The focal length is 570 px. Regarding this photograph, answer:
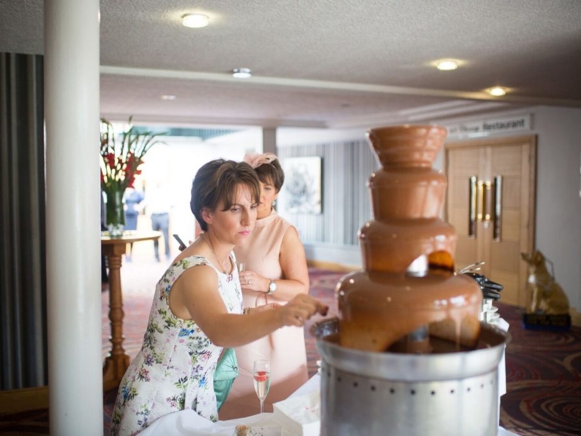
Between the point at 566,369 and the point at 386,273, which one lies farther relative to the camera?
the point at 566,369

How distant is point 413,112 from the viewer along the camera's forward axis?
9.36 m

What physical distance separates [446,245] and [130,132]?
3.81 metres

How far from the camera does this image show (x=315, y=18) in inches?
138

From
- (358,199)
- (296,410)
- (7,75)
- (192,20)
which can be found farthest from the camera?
(358,199)

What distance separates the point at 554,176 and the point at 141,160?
18.9 feet

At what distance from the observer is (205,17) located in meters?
3.48

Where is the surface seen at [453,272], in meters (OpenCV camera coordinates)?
(0.31, 0.10, 1.09)

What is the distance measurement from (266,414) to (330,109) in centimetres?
775

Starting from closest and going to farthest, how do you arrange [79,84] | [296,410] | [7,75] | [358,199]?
[296,410], [79,84], [7,75], [358,199]

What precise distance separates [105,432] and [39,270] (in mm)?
1302

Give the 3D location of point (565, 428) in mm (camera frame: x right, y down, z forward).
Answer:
(1970, 1506, 4090)

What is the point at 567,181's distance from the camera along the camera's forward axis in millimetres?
7647

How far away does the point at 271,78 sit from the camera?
18.0 ft

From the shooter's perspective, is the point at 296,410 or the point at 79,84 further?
the point at 79,84

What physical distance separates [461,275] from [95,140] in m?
1.70

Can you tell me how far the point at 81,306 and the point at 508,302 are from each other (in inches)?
298

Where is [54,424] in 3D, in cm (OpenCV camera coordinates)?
(-99, 86, 234)

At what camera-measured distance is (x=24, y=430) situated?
3942 mm

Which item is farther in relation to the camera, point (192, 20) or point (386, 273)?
point (192, 20)

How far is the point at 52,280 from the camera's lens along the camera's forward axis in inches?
89.4

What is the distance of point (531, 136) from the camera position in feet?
26.4

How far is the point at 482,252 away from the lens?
889 cm
